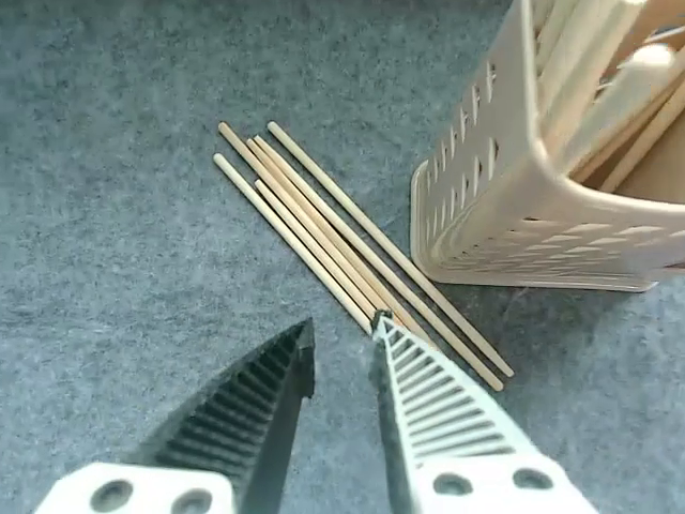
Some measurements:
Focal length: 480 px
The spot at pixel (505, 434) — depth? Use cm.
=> Around 8.2 cm
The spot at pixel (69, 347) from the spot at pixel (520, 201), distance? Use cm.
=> Around 23.1 cm
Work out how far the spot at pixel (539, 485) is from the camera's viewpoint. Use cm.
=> Around 7.4 cm
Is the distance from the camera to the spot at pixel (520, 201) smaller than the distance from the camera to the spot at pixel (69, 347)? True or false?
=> True
